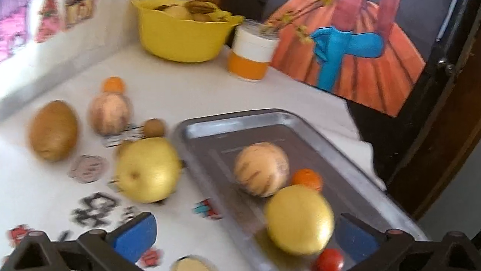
**Which direction, right or left, in the image should the yellow lemon-like fruit at (x=298, y=215) be carried to place it onto the large brown fruit at (x=53, y=128)?**
left

**With y pointing up, when moving the mouse from the large brown fruit at (x=53, y=128) to the yellow lemon-like fruit at (x=298, y=215), is the vertical offset negative or positive?**
negative

**A list of the two items meant to run from right to left was accidentally written left to right. Which item heads that mistaken list, the yellow lemon-like fruit at (x=298, y=215) or the large brown fruit at (x=53, y=128)?**
the large brown fruit

